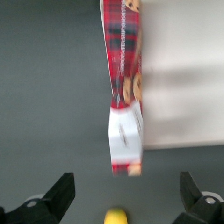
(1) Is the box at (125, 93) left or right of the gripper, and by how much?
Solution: 3 millimetres to the left
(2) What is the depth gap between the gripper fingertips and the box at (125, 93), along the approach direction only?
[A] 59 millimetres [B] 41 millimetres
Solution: [A] 59 millimetres
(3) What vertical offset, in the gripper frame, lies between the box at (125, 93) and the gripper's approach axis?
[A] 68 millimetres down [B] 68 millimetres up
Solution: [B] 68 millimetres up
